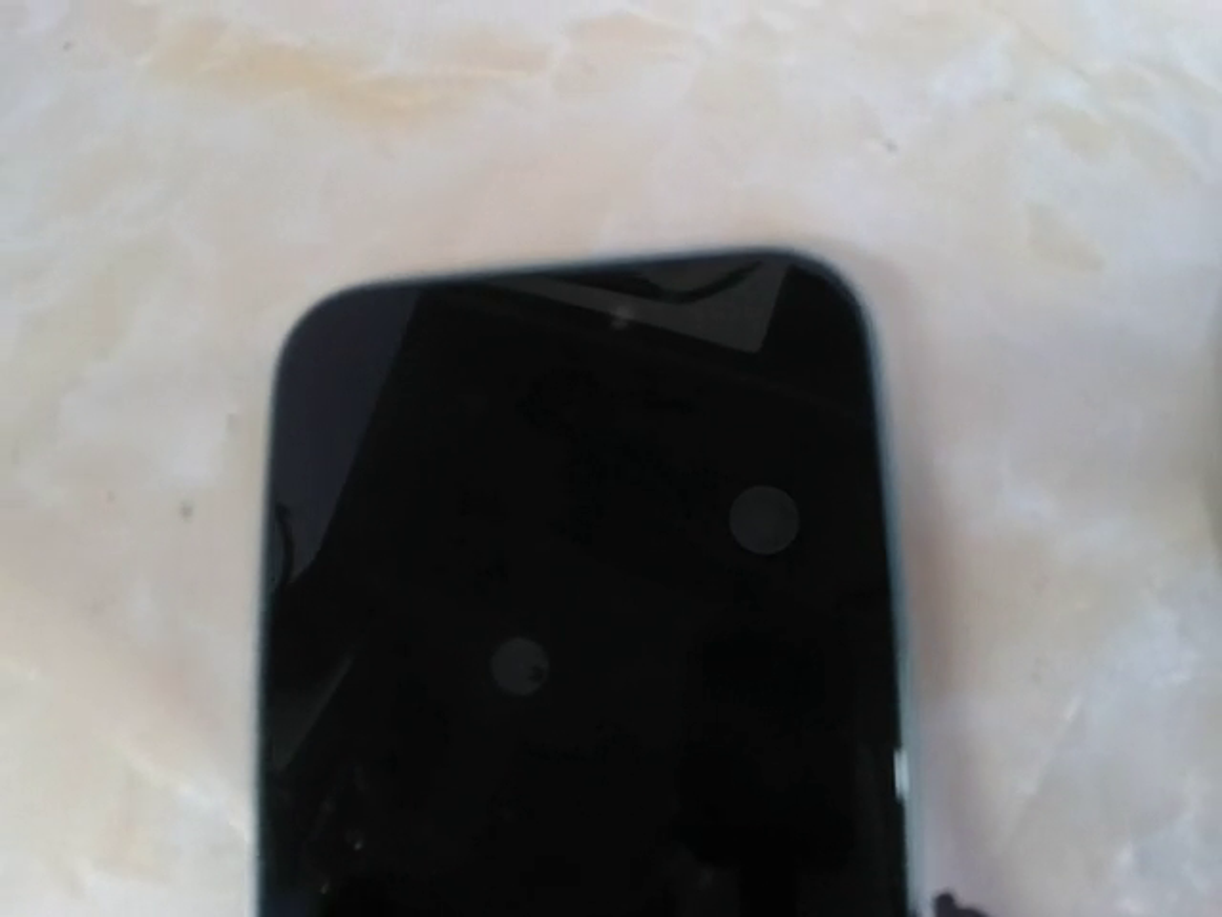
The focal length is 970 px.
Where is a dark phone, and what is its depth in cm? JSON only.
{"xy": [579, 639], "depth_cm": 10.3}
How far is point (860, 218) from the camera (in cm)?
12.1
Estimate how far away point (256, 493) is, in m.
0.12
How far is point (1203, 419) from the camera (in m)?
0.11
